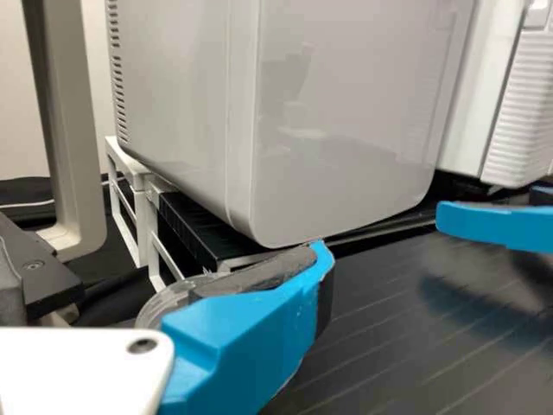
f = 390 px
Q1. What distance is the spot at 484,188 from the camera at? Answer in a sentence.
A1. Seen from the camera, the spot at 484,188 lies at a depth of 47.3 cm.

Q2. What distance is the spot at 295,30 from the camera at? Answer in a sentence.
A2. Seen from the camera, the spot at 295,30 lies at a depth of 26.5 cm.

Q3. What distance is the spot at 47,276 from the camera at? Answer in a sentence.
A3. Seen from the camera, the spot at 47,276 lies at a depth of 24.2 cm.

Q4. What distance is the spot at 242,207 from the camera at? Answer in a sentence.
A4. Seen from the camera, the spot at 242,207 lies at a depth of 30.0 cm.

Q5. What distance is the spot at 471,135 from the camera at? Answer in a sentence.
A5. Seen from the camera, the spot at 471,135 lies at a depth of 45.5 cm.

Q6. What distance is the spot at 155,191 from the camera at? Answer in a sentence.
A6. Seen from the camera, the spot at 155,191 lies at a depth of 48.3 cm.

